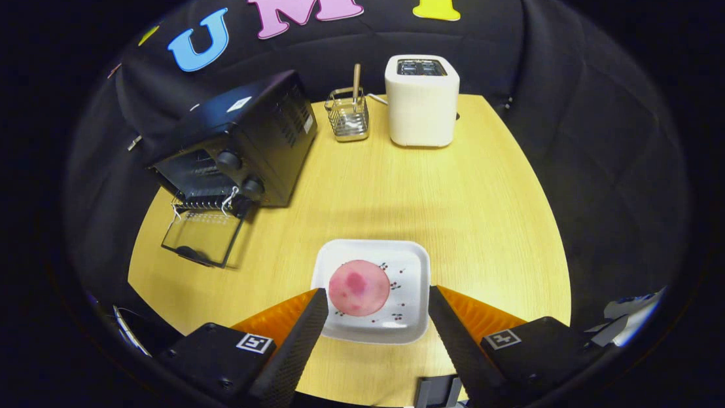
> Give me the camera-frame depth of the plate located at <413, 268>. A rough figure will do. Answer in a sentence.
I'd say 27 cm.
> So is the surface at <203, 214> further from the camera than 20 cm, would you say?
yep
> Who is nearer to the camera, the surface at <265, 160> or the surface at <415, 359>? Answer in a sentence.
The surface at <415, 359> is closer to the camera.
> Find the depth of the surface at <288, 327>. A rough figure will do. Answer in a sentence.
I'd estimate 9 cm.
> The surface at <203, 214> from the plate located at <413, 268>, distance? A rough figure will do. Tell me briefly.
Around 49 cm.
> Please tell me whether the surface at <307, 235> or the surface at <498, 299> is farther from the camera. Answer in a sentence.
That's the surface at <307, 235>.
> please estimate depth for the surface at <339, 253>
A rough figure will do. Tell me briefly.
Looks like 30 cm.
